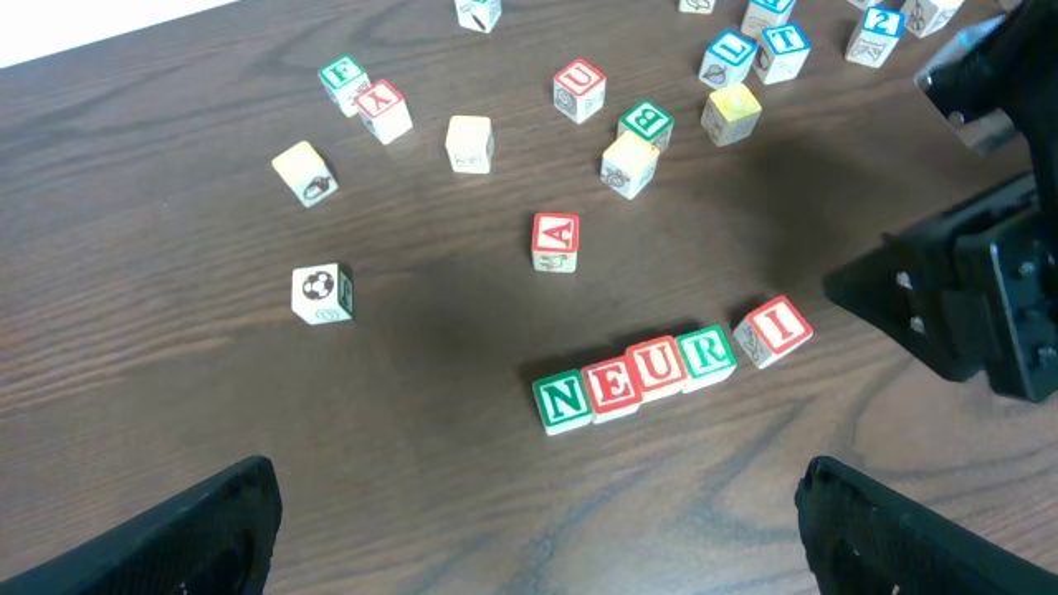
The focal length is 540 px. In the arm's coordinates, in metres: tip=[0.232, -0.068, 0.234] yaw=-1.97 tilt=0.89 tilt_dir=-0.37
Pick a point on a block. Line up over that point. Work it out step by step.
Block: at (772, 331)
Where the gripper would land: (544, 527)
Error right in the picture ≈ 0.139 m
Error up in the picture ≈ 0.108 m
Picture right, in the arm's axes = (cos(yaw), sin(yaw)) = (cos(-1.97), sin(-1.97)) = (-0.389, -0.921)
Picture up, in the arm's axes = (-sin(yaw), cos(yaw)) = (0.921, -0.389)
Move = error right · picture right + error up · picture up = 0.139 · (-0.389, -0.921) + 0.108 · (0.921, -0.389) = (0.045, -0.170) m
Goal = tip + move = (0.232, -0.068) + (0.045, -0.170) = (0.277, -0.238) m
Length of the move = √(0.045² + (-0.170)²) = 0.176 m
Lined up already (within 0.02 m)? 0.176 ≥ 0.02, so no
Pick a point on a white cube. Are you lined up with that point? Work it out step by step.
White cube: at (729, 52)
Where the gripper would land: (544, 527)
Error right in the picture ≈ 0.146 m
Error up in the picture ≈ 0.339 m
Picture right, in the arm's axes = (cos(yaw), sin(yaw)) = (cos(-1.97), sin(-1.97)) = (-0.389, -0.921)
Picture up, in the arm's axes = (-sin(yaw), cos(yaw)) = (0.921, -0.389)
Move = error right · picture right + error up · picture up = 0.146 · (-0.389, -0.921) + 0.339 · (0.921, -0.389) = (0.255, -0.266) m
Goal = tip + move = (0.232, -0.068) + (0.255, -0.266) = (0.487, -0.334) m
Length of the move = √(0.255² + (-0.266)²) = 0.368 m
Lined up (within 0.02 m)? 0.368 ≥ 0.02, so no
